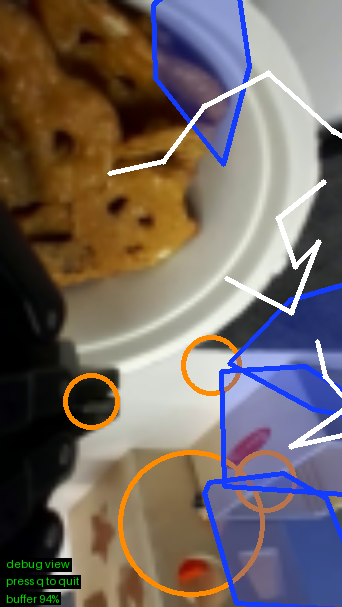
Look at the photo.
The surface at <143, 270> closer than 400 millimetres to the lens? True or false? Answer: True.
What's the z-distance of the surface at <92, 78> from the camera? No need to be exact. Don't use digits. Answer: One hundred thirty-seven millimetres.
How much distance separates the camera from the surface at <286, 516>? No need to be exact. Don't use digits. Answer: Four hundred twenty-nine millimetres.
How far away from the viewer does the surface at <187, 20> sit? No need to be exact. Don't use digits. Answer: One hundred eleven millimetres.
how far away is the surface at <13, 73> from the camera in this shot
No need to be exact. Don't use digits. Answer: One hundred twenty-three millimetres.
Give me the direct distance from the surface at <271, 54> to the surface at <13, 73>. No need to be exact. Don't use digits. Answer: Sixty-four millimetres.
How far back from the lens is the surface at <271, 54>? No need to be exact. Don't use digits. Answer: One hundred thirteen millimetres.
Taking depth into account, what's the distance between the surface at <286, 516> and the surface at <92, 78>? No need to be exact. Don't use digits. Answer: Four hundred one millimetres.
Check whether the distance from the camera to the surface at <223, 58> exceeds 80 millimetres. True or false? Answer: True.
